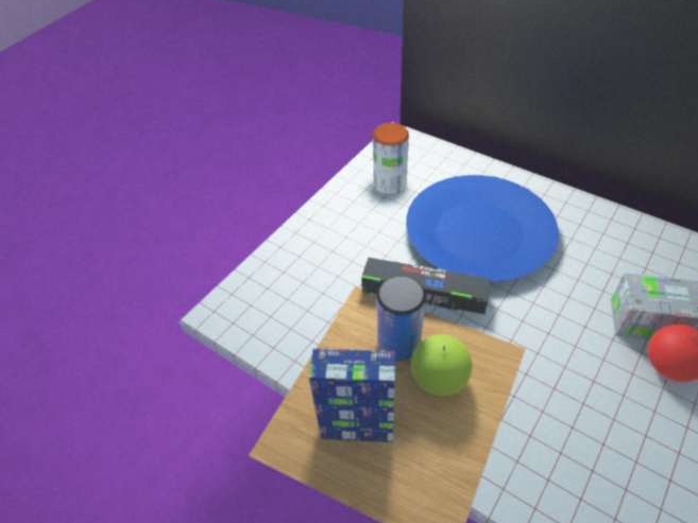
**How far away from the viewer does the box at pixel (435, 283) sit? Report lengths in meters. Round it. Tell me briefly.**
About 0.85 meters.

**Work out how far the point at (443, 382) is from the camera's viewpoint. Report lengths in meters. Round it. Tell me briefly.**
Depth: 0.72 meters.

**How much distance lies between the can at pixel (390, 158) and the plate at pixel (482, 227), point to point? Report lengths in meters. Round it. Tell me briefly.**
My estimate is 0.21 meters.

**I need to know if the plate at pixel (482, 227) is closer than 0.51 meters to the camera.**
no

